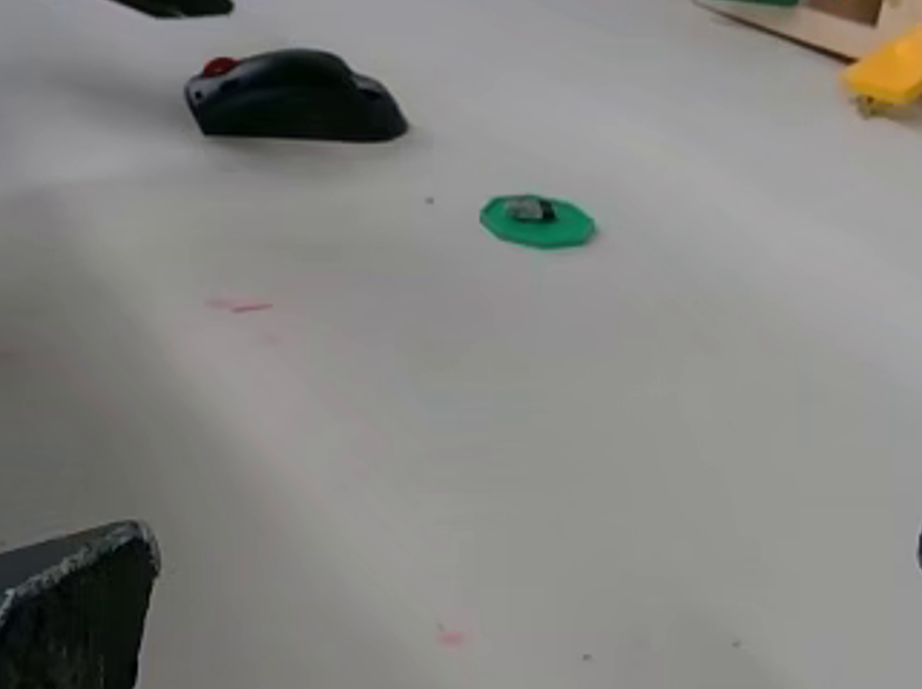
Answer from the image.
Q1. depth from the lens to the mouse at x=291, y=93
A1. The mouse at x=291, y=93 sits 52.0 centimeters from the camera.

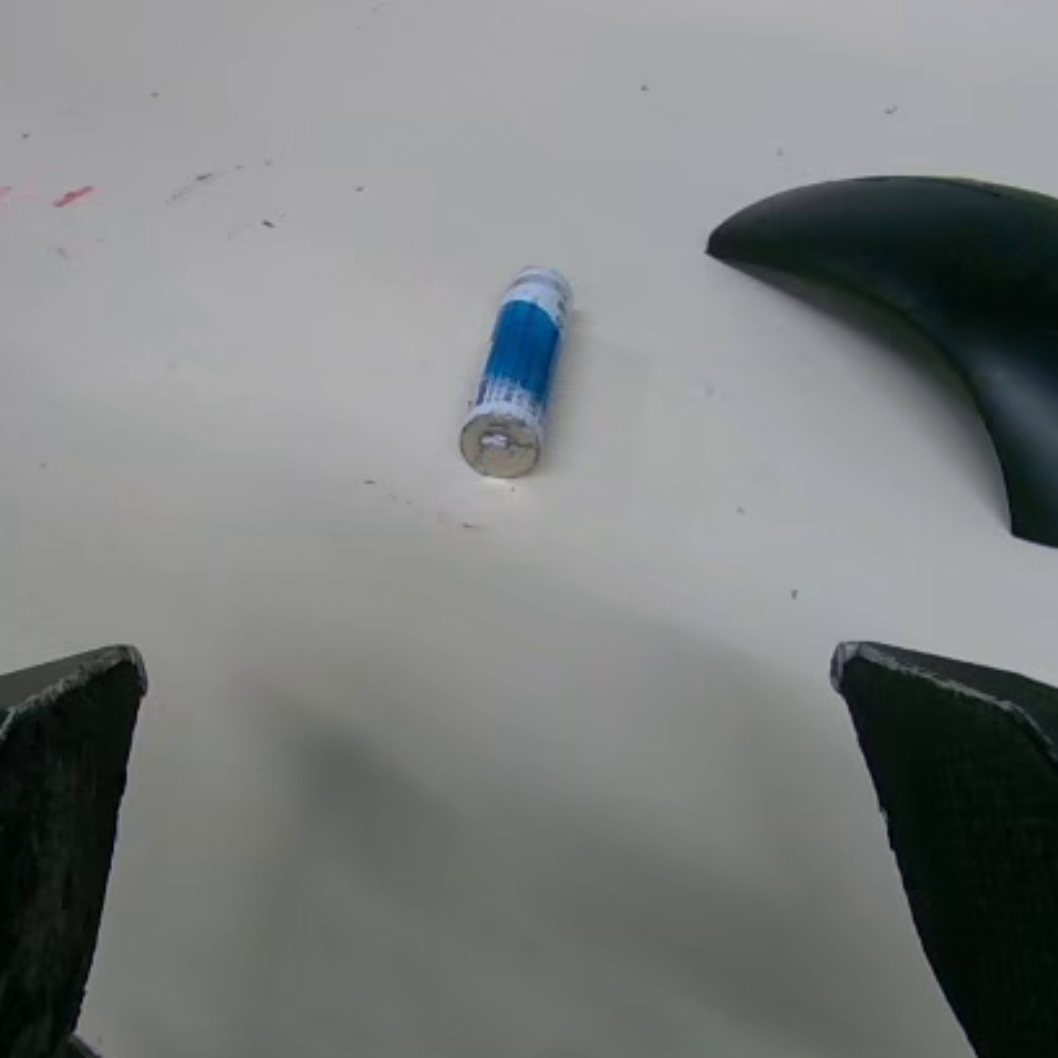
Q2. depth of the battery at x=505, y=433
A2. The battery at x=505, y=433 sits 16.9 centimeters from the camera.

